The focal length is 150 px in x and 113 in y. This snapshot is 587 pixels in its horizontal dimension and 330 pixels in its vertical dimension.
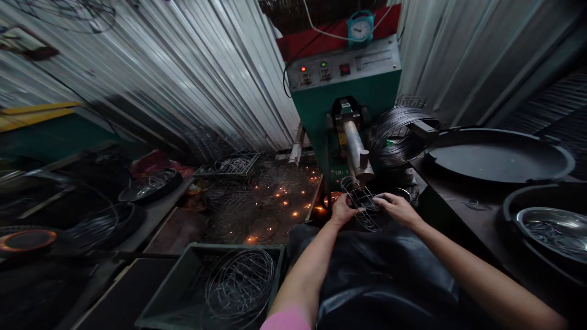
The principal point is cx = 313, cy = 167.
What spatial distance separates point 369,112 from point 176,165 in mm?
1965

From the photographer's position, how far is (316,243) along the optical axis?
0.366 meters

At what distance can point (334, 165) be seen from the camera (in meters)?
0.819

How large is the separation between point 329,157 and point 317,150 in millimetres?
72

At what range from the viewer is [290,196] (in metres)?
1.307

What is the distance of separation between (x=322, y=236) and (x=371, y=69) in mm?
661

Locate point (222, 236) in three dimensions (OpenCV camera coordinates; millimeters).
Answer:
(-724, 726, 1157)

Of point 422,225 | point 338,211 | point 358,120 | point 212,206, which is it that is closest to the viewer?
point 422,225

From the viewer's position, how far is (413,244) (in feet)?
1.366

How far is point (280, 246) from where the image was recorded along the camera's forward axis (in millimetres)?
705

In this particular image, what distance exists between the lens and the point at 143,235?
0.920 m

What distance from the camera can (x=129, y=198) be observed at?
1100mm

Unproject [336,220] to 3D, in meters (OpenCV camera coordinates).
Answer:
(0.065, 0.205, 0.423)

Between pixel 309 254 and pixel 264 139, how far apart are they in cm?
139.3

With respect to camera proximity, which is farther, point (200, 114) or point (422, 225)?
point (200, 114)

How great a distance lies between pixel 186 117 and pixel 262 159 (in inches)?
31.81

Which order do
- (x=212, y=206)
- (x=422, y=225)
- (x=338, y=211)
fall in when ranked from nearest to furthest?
(x=422, y=225) → (x=338, y=211) → (x=212, y=206)

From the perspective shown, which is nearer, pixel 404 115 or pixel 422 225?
pixel 422 225

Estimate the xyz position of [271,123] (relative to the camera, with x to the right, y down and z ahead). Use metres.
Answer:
(-0.372, -0.520, 1.286)

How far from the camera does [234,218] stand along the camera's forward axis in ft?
4.042

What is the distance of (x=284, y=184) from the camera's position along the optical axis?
1362 millimetres

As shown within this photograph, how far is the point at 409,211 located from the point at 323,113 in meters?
0.491
